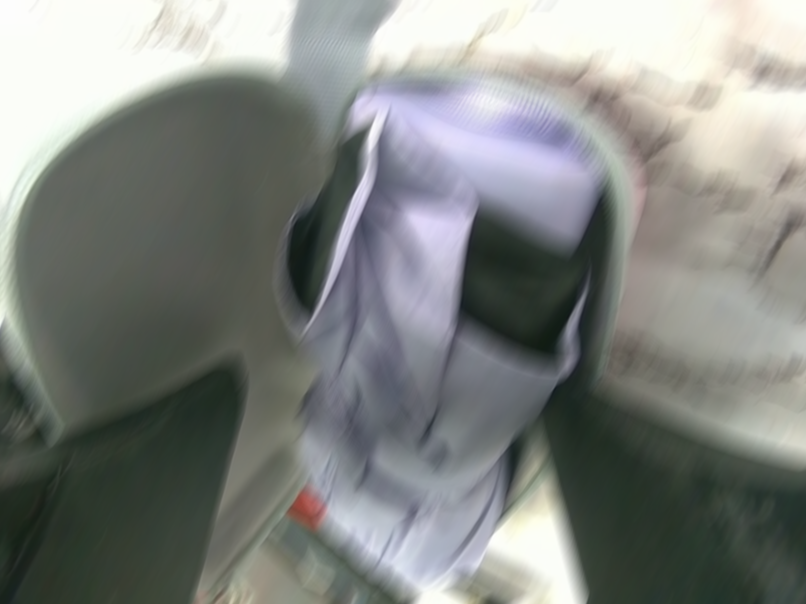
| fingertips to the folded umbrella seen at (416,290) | 5 cm |
